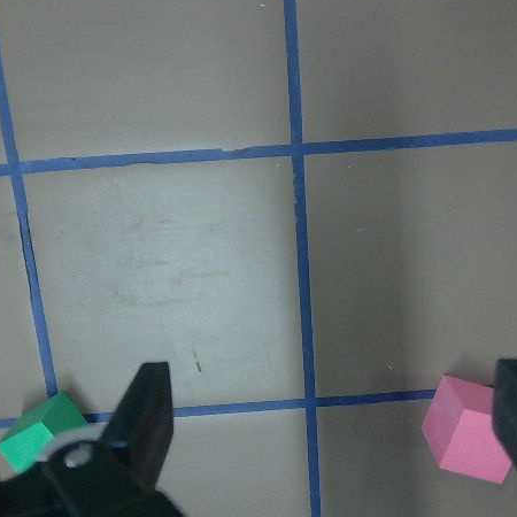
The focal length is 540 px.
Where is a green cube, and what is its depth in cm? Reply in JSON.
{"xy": [40, 431], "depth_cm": 45.6}
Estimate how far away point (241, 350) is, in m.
0.497
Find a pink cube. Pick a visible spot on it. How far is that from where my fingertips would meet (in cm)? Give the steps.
Where the fingertips would meet: at (331, 370), depth ≈ 15.9 cm
Pink cube: at (468, 426), depth ≈ 45.4 cm
Ahead = object depth − fingertip depth = 45.4 − 15.9 = 29.5 cm
Right of the fingertips ≈ 13.7 cm
Down from the fingertips ≈ 12.0 cm
Distance = √(ahead² + right² + down²) = √(29.5² + 13.7² + 12.0²) = 34.7 cm
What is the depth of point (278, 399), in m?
0.509
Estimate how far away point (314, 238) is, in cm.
47.5
